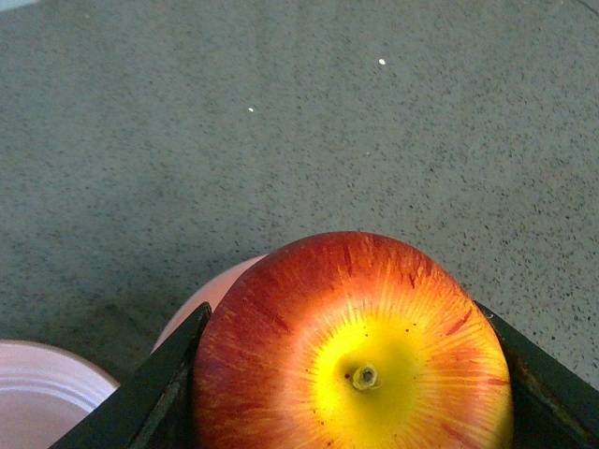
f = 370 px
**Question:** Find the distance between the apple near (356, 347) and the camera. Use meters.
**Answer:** 0.072 metres

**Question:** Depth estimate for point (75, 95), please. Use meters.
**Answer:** 0.297 metres

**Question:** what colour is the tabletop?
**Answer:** dark grey with speckles

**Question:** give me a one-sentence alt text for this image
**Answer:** A close-up of a red and yellow fruit between dark gripper fingers, with pink dishes on a speckled grey surface.

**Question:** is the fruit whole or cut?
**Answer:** It looks whole from this side, with no cuts visible.

